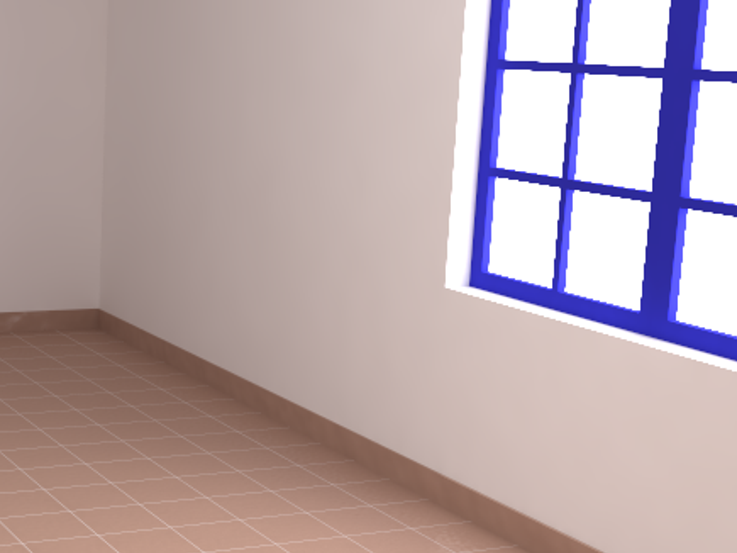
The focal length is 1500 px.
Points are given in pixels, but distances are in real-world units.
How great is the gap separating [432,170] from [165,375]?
2081mm

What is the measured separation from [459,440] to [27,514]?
1399mm

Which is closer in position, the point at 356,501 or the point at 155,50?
the point at 356,501

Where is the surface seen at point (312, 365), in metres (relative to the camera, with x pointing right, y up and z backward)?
(-0.21, -0.34, -5.69)

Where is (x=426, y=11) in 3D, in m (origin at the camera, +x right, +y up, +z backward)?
(0.18, 0.86, -4.99)

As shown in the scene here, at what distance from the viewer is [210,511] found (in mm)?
4717

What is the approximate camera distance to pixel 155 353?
692cm

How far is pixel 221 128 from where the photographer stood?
629cm

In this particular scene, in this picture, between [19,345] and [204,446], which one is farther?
[19,345]

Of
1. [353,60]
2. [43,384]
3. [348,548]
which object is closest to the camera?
[348,548]

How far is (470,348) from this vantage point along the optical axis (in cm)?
483

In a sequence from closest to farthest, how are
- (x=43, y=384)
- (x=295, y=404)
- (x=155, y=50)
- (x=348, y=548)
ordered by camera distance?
(x=348, y=548) < (x=295, y=404) < (x=43, y=384) < (x=155, y=50)

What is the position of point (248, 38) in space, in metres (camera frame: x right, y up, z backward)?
(-0.48, 0.96, -6.06)

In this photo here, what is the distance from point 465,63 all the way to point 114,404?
2.12 m

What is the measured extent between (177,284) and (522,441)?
252 centimetres

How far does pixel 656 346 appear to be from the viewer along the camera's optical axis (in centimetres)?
414

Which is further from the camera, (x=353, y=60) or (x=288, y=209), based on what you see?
(x=288, y=209)

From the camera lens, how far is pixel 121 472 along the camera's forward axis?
5.06m

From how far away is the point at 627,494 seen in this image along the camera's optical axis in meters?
4.22

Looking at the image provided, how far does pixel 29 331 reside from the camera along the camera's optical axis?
24.1 ft

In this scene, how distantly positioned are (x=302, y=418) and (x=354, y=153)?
3.47ft

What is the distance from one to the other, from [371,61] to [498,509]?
1.62 m

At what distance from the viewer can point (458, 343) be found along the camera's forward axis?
4882 mm
